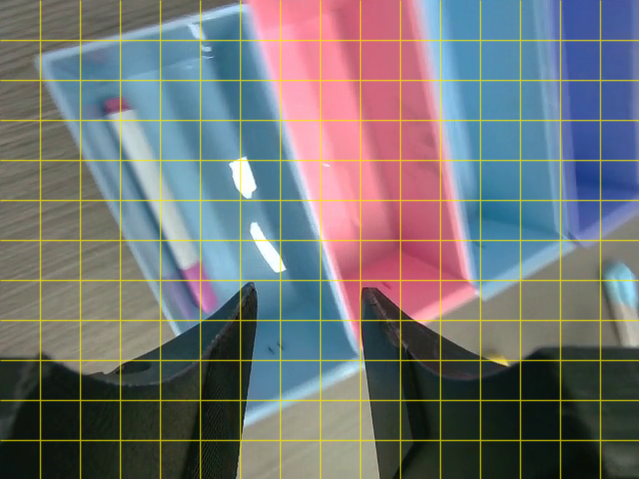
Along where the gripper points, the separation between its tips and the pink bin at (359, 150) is 12 cm.
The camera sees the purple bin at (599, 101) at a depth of 26 cm.
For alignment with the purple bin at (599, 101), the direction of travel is right.
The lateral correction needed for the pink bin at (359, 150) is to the right.
